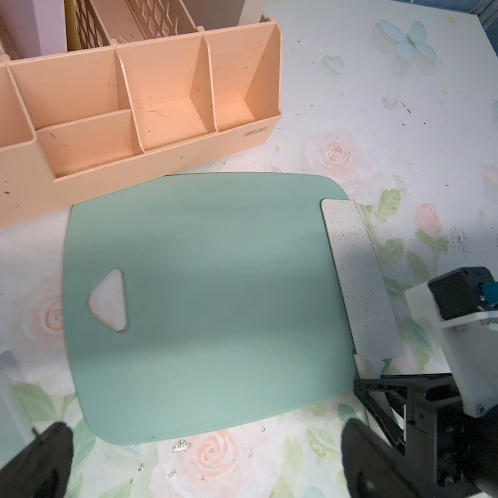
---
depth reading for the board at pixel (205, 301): 28.3 centimeters.
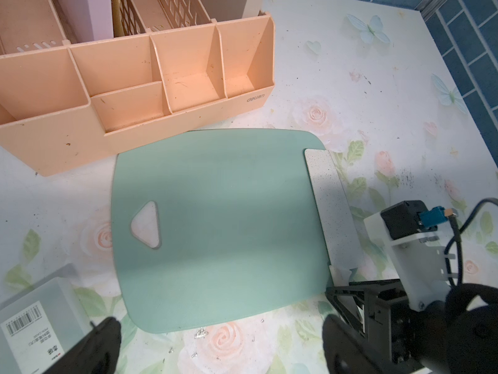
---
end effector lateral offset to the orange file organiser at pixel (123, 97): Left: 11.1 centimeters.
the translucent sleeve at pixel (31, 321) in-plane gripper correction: Left: 17.9 centimeters and down: 10.0 centimeters.
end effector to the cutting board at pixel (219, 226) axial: 17.1 centimeters.
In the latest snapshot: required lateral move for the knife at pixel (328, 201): Right.
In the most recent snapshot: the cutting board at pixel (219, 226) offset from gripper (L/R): Left: 0.5 centimeters.
